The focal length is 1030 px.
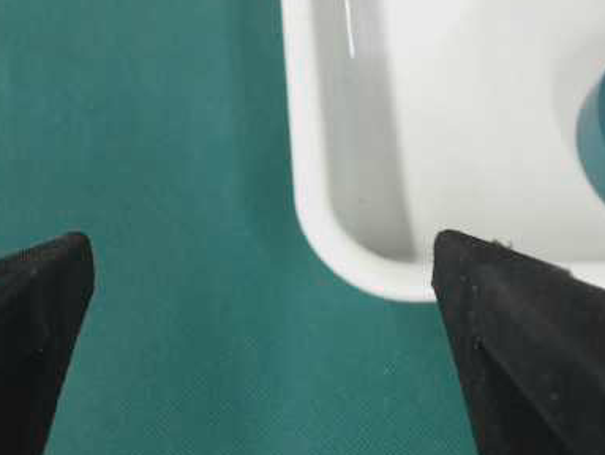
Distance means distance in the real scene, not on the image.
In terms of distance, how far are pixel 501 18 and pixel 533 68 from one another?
23 mm

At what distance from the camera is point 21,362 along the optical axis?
0.420 feet

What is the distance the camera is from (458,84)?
353 millimetres

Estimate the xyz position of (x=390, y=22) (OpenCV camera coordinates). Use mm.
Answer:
(31, -72, 361)

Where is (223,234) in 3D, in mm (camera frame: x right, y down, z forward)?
(-25, 2, 319)

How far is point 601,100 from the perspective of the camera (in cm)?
33.4

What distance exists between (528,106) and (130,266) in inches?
5.75

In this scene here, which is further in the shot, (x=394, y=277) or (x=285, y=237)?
(x=285, y=237)

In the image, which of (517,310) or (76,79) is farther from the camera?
(76,79)

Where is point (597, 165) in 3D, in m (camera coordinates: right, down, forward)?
(0.095, -0.020, 0.333)

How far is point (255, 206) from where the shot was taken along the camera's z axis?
0.325 metres

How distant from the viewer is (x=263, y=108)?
0.341 metres

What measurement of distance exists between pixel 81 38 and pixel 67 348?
220 millimetres

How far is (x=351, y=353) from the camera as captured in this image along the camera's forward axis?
1.008 ft

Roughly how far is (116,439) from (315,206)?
0.087 m

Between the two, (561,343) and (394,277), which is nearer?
(561,343)

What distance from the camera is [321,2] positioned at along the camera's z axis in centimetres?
32.7

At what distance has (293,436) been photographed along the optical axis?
294 millimetres

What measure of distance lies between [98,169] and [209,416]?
0.087 metres

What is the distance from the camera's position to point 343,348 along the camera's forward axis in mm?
308

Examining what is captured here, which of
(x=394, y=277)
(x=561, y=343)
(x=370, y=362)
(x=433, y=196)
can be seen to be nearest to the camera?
(x=561, y=343)

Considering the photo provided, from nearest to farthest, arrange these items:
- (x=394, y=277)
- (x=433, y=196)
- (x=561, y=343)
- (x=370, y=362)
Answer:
(x=561, y=343)
(x=394, y=277)
(x=370, y=362)
(x=433, y=196)

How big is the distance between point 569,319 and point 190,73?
0.823 feet
